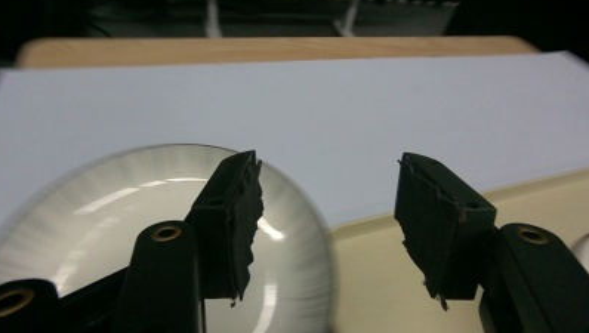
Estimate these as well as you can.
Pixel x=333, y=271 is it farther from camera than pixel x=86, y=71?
No.
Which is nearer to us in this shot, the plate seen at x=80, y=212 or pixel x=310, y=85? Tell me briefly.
It's the plate seen at x=80, y=212.
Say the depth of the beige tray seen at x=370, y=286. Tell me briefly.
That's 212mm.
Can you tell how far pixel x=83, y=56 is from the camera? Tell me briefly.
375mm, roughly.
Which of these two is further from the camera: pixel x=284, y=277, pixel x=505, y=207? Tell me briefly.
The farther one is pixel x=505, y=207.
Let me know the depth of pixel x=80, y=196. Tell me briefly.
Close to 202mm.
